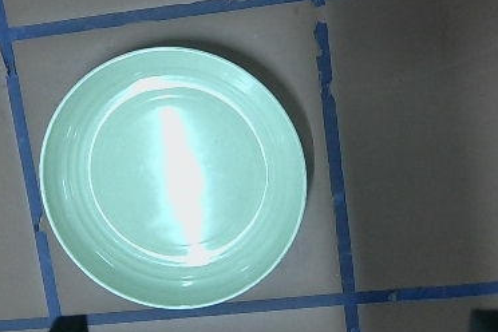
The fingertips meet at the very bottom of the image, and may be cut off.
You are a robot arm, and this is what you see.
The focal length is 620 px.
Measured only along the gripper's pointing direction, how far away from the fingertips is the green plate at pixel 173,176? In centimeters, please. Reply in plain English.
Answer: I'd say 32.3 centimeters.
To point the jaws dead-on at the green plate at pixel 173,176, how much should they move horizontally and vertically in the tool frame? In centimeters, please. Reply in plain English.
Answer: It's 5.4 centimeters to the left and 3.2 centimeters down.
